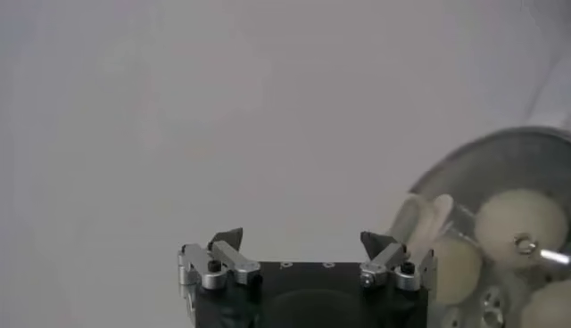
The depth of the round shiny steel steamer @ (500, 168) is 32.8 cm.
The depth of the spot at (257, 159) is 50.6 cm.
The depth of the spot at (144, 303) is 47.9 cm.
The depth of the spot at (86, 263) is 47.2 cm.
The depth of the spot at (16, 110) is 46.4 cm.
The depth of the spot at (534, 154) is 30.2 cm.
